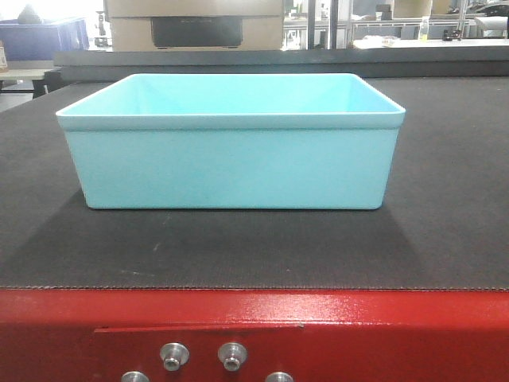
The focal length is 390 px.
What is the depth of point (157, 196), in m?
0.389
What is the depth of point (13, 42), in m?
1.754
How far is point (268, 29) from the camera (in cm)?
109.1
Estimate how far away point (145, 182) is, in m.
0.383
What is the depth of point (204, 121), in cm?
35.2
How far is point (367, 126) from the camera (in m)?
0.349
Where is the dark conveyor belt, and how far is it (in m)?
(443, 212), 0.386 m
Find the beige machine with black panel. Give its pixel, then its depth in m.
(134, 25), 1.097 m
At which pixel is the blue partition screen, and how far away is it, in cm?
(20, 40), 176.9 cm
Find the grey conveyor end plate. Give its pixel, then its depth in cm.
(379, 64), 107.1 cm
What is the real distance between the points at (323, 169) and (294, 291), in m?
0.132
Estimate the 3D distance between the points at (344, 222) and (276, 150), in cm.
9.4
